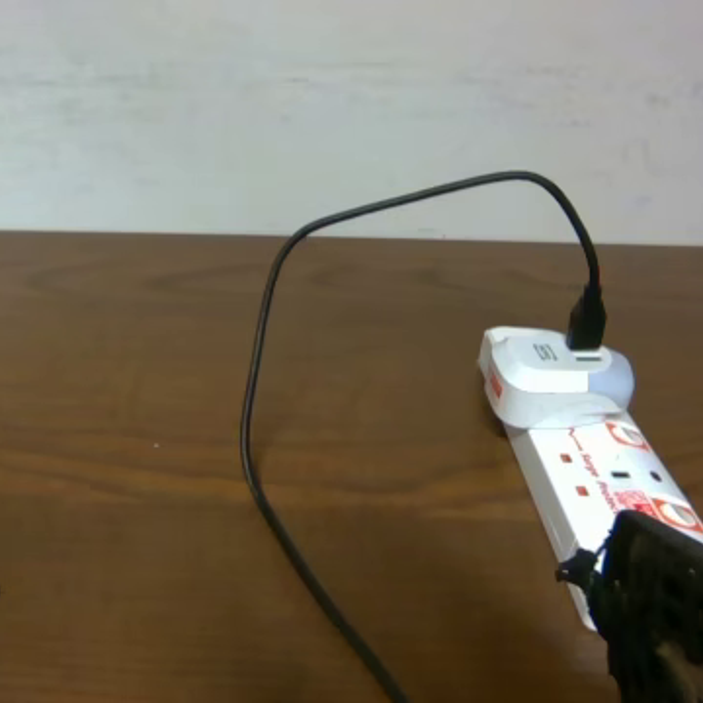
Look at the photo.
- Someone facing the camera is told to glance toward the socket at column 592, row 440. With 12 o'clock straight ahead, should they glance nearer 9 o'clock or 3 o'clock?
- 9 o'clock
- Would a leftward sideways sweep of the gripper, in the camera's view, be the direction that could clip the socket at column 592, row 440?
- no
